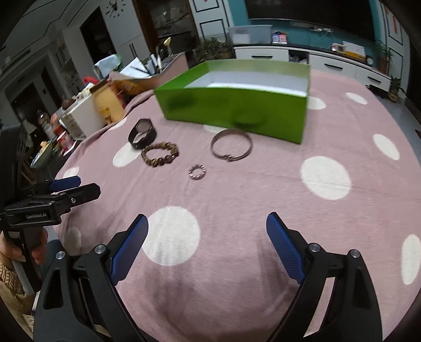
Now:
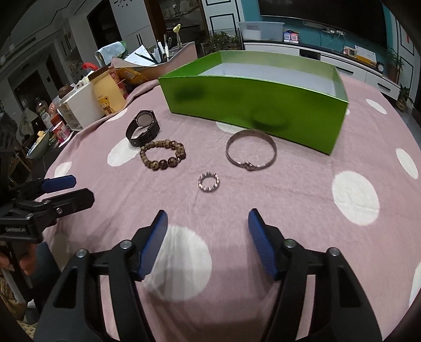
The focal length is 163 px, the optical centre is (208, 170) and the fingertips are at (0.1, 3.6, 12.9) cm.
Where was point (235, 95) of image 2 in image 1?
[218, 102]
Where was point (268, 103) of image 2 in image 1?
[244, 106]
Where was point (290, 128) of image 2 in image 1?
[265, 125]
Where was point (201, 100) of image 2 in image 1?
[191, 108]
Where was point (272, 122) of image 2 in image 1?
[251, 122]
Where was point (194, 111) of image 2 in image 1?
[185, 117]
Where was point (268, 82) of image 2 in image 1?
[245, 90]
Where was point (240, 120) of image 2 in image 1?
[223, 121]
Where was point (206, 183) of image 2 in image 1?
[195, 173]
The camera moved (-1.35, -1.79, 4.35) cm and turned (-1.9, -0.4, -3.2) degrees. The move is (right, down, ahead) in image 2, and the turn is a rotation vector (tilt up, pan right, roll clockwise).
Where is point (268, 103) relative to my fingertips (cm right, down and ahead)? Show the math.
Same point in image 1: (244, 106)
Lens distortion: too large to triangulate
Depth by eye ≈ 16.4 cm
Right of the camera ≈ 6.9 cm
Down from the camera ≈ -7.7 cm
Offset = (right, down, depth) - fingertips = (6.9, -7.7, 16.4) - (0.1, 3.6, 12.9) = (6.8, -11.3, 3.5) cm
Would closing now pinch that exact spot? no
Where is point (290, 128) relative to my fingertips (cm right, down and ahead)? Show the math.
Same point in image 1: (265, 125)
Lens distortion: too large to triangulate
Depth by eye ≈ 17.1 cm
Right of the camera ≈ 9.8 cm
Down from the camera ≈ -5.1 cm
Offset = (right, down, depth) - fingertips = (9.8, -5.1, 17.1) - (0.1, 3.6, 12.9) = (9.7, -8.7, 4.2) cm
Would closing now pinch that exact spot? no
